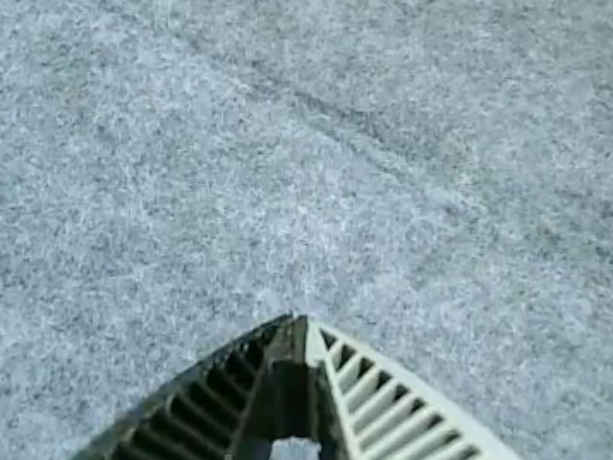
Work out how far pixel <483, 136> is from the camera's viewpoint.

18.4 centimetres.

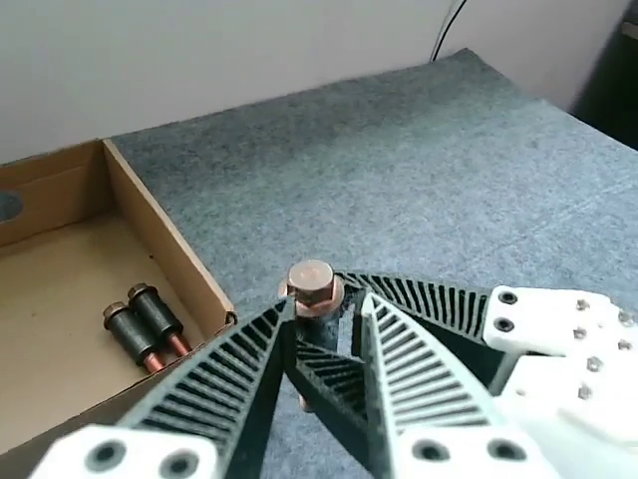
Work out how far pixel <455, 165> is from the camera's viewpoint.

47.5 centimetres.

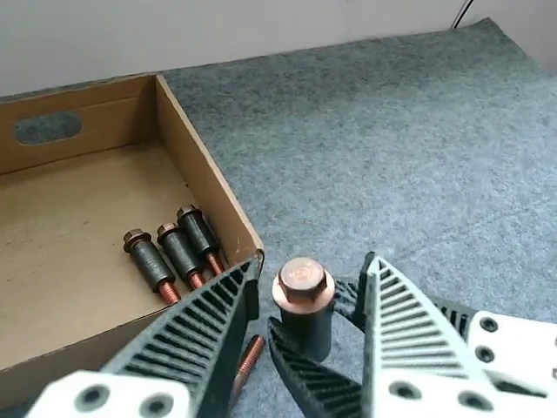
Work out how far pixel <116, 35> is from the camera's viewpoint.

39.7 centimetres.

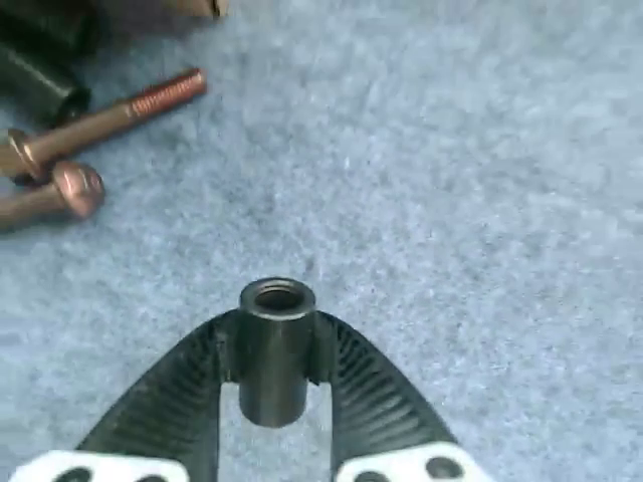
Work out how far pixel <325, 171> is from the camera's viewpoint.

17.7 centimetres.

